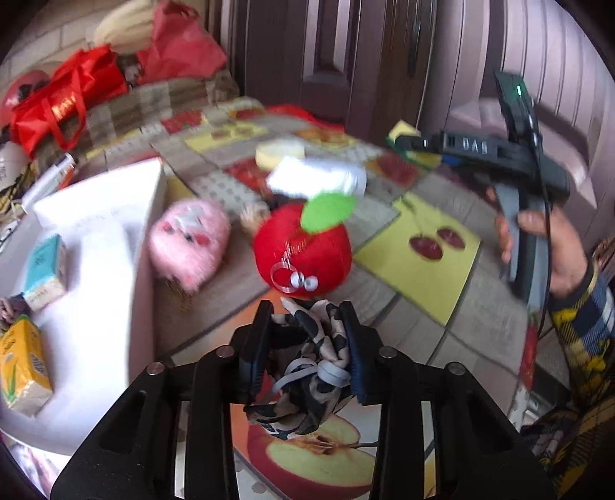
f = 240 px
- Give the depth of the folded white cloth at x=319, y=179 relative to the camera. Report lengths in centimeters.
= 21.7
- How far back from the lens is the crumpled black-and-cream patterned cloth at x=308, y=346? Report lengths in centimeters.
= 9.6
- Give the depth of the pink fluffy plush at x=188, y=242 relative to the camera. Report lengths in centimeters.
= 15.0
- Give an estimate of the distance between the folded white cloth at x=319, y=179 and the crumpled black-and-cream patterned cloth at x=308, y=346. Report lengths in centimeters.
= 16.3
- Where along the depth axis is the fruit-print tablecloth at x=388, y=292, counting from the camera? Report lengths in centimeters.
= 17.6
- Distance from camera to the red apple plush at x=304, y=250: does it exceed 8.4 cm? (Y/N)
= Y
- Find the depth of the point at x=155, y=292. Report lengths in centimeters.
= 15.9
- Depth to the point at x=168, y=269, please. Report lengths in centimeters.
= 14.8
